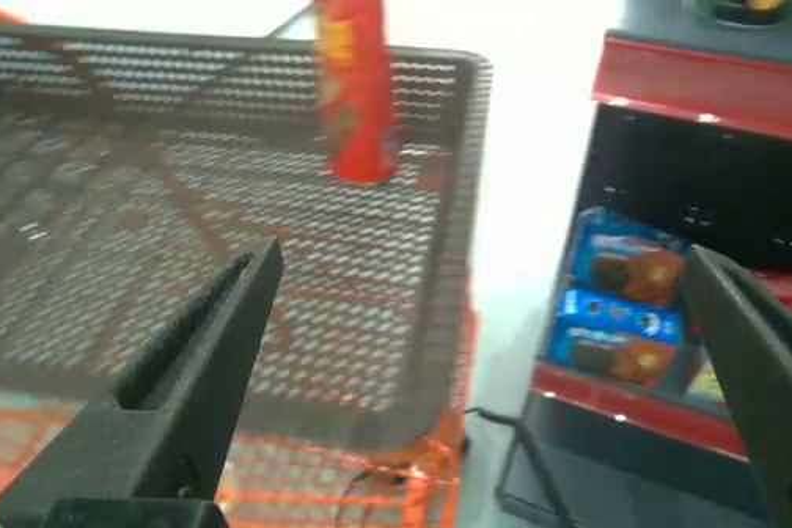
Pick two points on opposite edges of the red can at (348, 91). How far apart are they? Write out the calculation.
Real size: about 5.1 cm
Edge pixels: (319, 93), (390, 89)
Size in the image = sqrt((390 - 319)^2 + (93 - 89)^2) = 71 px
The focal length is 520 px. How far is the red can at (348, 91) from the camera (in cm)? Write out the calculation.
Depth = focal length * real size / size in the image = 520 * 5.1 / 71 = 37.4 cm
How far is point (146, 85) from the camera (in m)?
0.474
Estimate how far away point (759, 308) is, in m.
0.106
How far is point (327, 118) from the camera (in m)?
0.387
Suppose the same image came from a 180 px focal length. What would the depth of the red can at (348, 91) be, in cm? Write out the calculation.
Depth = focal length * real size / size in the image = 180 * 5.1 / 71 = 12.9 cm
